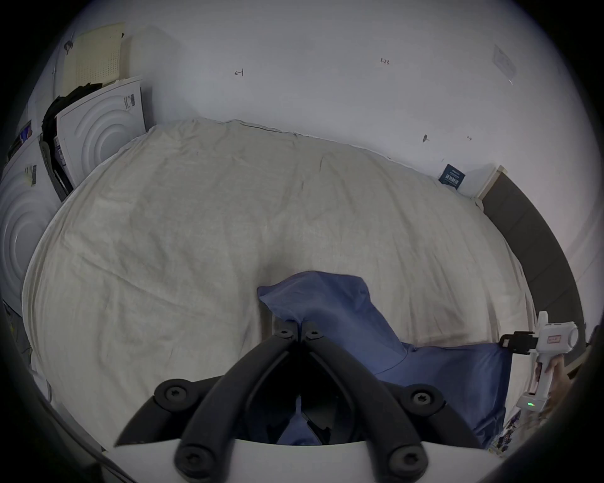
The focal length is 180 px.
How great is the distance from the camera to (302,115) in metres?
0.721

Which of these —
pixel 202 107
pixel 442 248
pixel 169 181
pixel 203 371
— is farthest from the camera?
pixel 202 107

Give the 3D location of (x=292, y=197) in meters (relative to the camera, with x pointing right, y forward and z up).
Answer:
(-0.021, 0.373, 0.096)

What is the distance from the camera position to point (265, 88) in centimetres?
62.6

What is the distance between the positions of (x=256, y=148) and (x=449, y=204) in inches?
31.48

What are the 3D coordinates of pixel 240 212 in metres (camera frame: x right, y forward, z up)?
(-0.114, 0.314, 0.055)

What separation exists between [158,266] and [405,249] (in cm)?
45.7

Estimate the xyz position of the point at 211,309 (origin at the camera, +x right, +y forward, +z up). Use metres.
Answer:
(-0.117, 0.203, -0.087)

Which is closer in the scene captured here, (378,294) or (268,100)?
(378,294)

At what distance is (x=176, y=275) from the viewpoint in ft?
0.711

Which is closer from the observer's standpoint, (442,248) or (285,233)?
(285,233)

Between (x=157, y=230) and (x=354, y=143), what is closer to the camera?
(x=157, y=230)

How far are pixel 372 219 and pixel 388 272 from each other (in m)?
0.138

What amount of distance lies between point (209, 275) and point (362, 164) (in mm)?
613

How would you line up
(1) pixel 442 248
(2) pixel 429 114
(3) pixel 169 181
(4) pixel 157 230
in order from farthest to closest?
1. (2) pixel 429 114
2. (1) pixel 442 248
3. (3) pixel 169 181
4. (4) pixel 157 230

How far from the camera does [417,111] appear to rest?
596 mm

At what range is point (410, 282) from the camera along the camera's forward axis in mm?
291

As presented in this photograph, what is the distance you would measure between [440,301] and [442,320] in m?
0.041

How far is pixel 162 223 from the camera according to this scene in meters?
0.263

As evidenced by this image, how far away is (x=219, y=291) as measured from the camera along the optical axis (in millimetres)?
220

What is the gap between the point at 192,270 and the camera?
22.9 cm

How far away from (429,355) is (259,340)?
0.854ft

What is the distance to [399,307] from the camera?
0.256m
